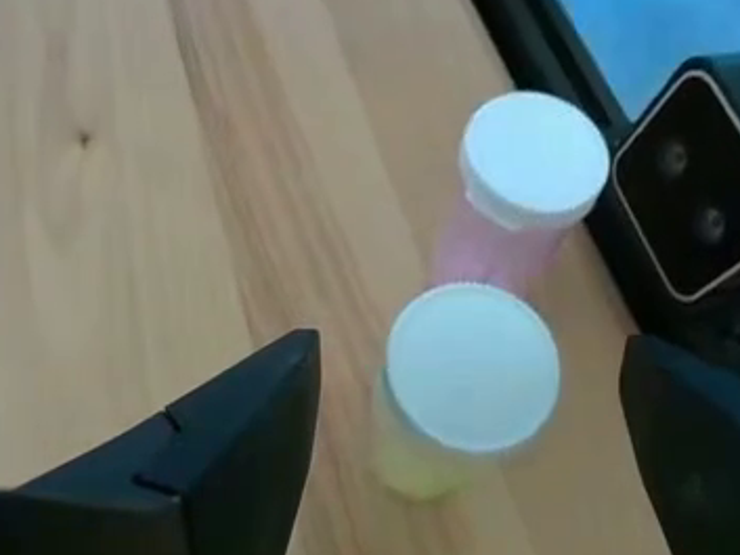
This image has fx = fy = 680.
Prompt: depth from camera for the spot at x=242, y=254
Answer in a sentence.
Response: The spot at x=242, y=254 is at a depth of 175 mm.

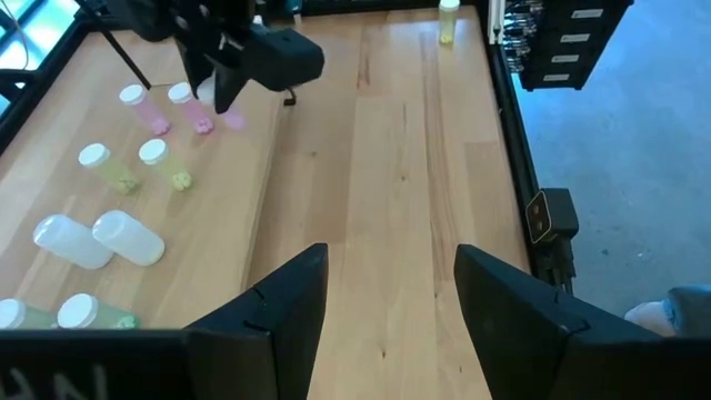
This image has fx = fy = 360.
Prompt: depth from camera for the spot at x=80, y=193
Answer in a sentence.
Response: The spot at x=80, y=193 is at a depth of 474 mm.

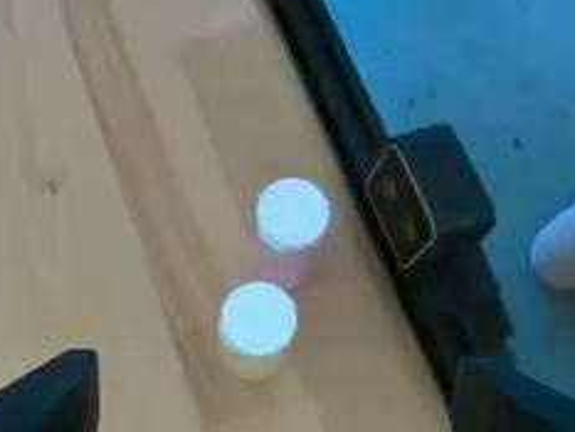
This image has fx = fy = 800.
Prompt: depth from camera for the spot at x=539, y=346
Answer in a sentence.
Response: The spot at x=539, y=346 is at a depth of 1213 mm.

